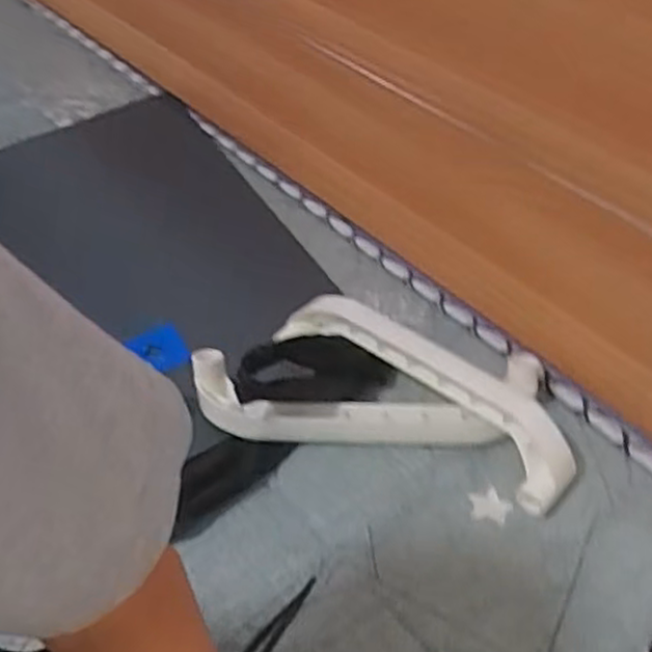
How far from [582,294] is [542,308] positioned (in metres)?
0.051

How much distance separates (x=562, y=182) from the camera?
591mm

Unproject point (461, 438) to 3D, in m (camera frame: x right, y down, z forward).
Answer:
(0.116, 0.097, 0.632)

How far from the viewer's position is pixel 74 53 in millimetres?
1171

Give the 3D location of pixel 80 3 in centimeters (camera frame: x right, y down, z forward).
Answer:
(-32.7, -43.1, 111.5)

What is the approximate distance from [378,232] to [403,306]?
0.316 feet

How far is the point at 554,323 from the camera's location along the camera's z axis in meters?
0.661

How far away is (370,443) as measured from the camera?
0.645 m

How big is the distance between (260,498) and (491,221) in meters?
0.315

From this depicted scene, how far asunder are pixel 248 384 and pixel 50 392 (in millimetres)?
375

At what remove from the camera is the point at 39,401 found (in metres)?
0.244

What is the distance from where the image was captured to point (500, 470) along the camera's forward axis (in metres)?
0.621

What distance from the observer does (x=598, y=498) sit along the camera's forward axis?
579 millimetres

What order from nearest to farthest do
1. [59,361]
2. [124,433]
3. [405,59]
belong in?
[59,361]
[124,433]
[405,59]

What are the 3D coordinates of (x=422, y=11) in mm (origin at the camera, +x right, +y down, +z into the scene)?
(81, -252, 641)

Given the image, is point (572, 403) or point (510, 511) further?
point (572, 403)

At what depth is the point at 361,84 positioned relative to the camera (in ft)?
2.392

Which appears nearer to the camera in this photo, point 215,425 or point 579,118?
point 579,118

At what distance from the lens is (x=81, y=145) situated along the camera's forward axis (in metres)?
1.057

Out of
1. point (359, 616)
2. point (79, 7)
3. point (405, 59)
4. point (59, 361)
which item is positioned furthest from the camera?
point (79, 7)

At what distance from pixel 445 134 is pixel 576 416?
273mm

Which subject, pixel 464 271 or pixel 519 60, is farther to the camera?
pixel 464 271
